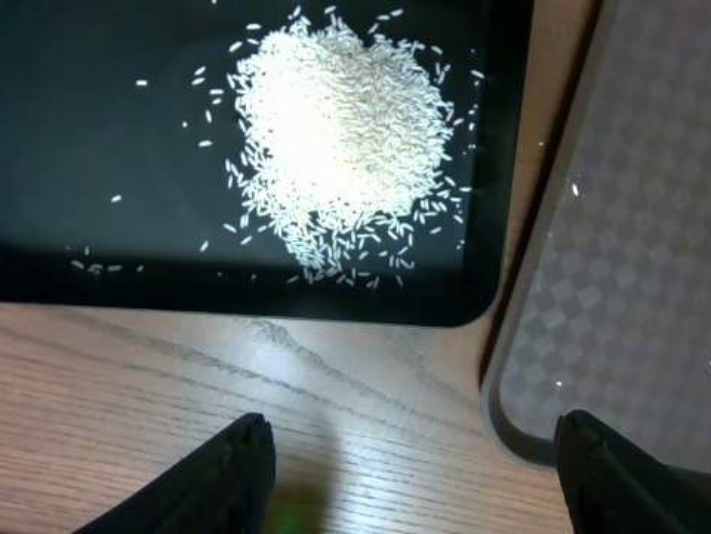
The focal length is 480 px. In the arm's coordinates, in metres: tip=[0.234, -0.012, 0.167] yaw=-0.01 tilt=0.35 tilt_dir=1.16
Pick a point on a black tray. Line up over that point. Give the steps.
Black tray: at (59, 138)
Where the gripper would land: (363, 285)
Error right in the image ≈ -0.152 m
Error up in the image ≈ 0.075 m
Image right, in the arm's axes = (cos(yaw), sin(yaw)) = (cos(-0.01), sin(-0.01)) = (1.000, -0.010)
Image up, in the arm's axes = (-sin(yaw), cos(yaw)) = (0.010, 1.000)
Move = error right × image right + error up × image up = -0.152 × (1.000, -0.010) + 0.075 × (0.010, 1.000) = (-0.151, 0.077) m
Goal = tip + move = (0.234, -0.012) + (-0.151, 0.077) = (0.083, 0.065) m
Length of the move = √((-0.151)² + 0.077²) = 0.169 m
Already lined up (within 0.02 m)? 0.169 ≥ 0.02, so no
